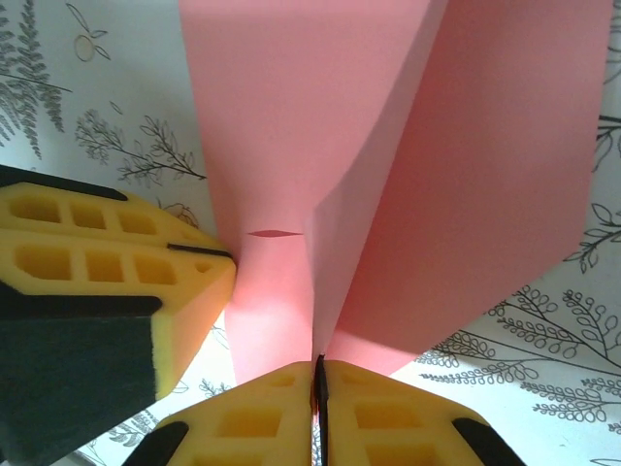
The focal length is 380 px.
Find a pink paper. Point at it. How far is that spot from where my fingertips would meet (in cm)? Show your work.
Where the fingertips would meet: at (318, 377), depth ≈ 9.3 cm
Pink paper: at (481, 209), depth ≈ 8.8 cm
Forward = object depth - fingertip depth = 8.8 - 9.3 = -0.5 cm
Right of the fingertips ≈ 3.8 cm
Down from the fingertips ≈ -4.1 cm
Straight-line distance = √(forward² + right² + down²) = √((-0.5)² + 3.8² + (-4.1)²) = 5.6 cm
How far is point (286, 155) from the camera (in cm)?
10.5
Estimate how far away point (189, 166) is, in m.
0.119
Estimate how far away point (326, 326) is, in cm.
11.2
